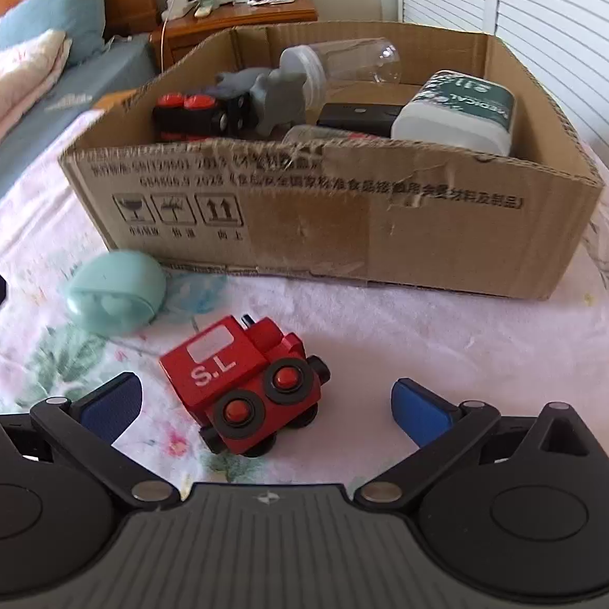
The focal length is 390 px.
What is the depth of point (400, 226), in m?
0.150
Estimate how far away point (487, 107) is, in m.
0.173
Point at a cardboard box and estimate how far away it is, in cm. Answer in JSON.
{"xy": [404, 212], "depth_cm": 14.4}
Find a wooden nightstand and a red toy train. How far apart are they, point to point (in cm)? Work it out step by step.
Wooden nightstand: at (183, 33), depth ≈ 89.3 cm
Red toy train: at (247, 384), depth ≈ 13.6 cm
Difference in the image plane ≈ 77.3 cm
Depth difference = 89.3 − 13.6 = 75.7 cm
Straight-line distance = √(difference in the image plane² + depth difference²) = √(77.3² + 75.7²) = 108.2 cm
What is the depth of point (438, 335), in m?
0.165
